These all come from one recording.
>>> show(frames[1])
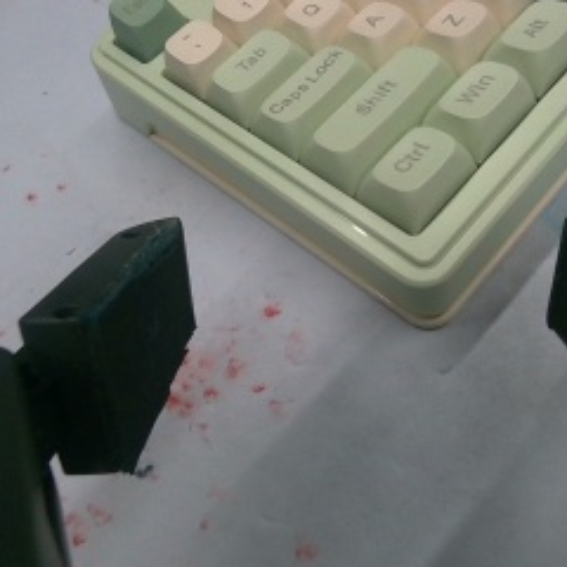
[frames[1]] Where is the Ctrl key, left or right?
right
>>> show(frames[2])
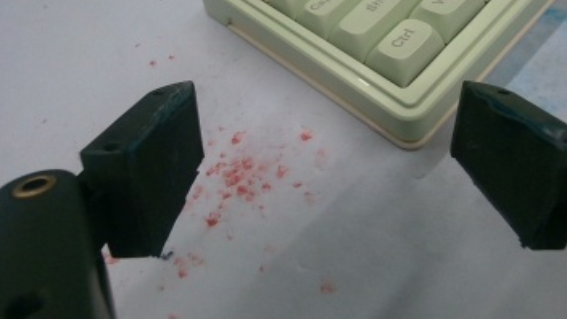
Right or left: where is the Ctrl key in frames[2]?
right
